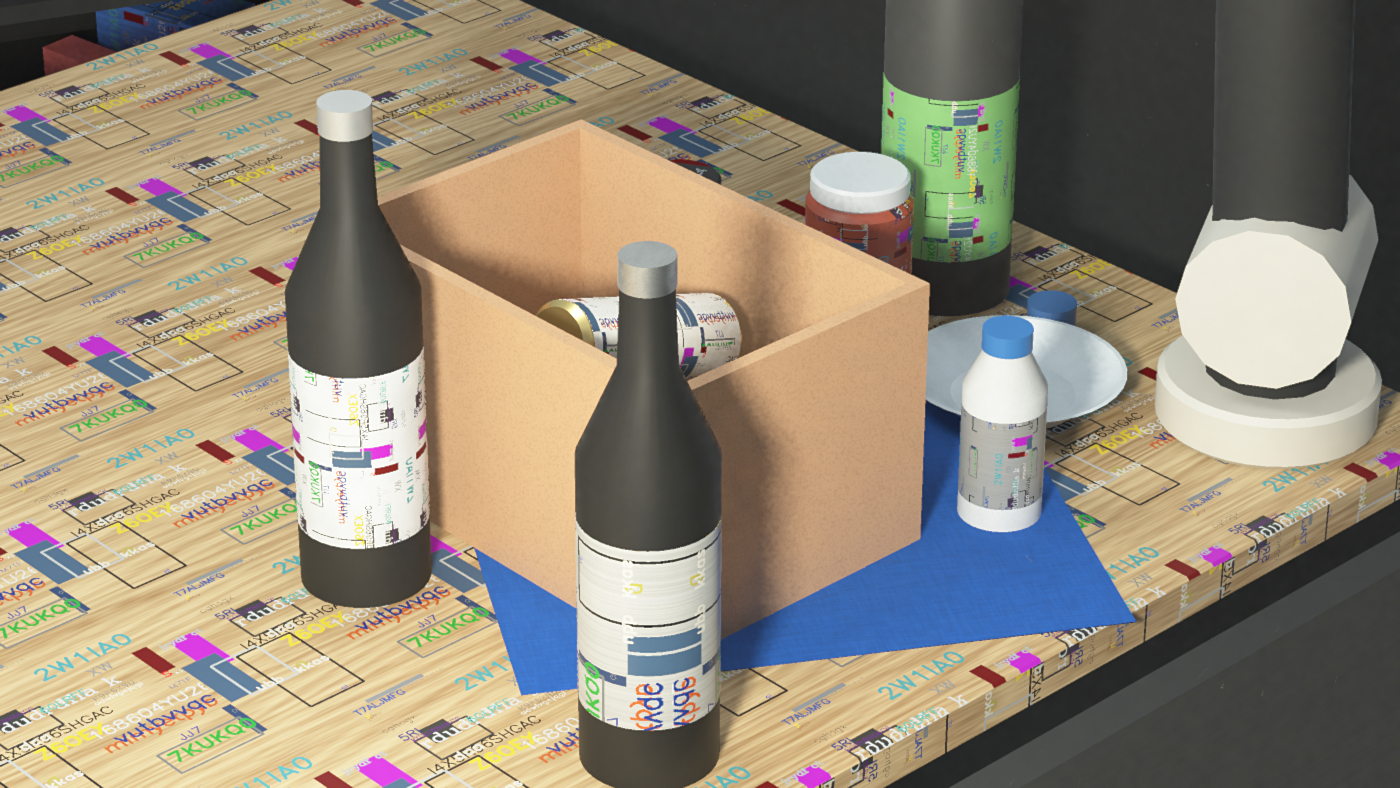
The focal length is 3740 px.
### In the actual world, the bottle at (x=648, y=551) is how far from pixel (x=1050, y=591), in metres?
Approx. 0.34 meters

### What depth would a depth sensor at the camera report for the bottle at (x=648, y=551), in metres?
Approx. 1.91 meters

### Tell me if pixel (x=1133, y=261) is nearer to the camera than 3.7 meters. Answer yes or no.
Yes

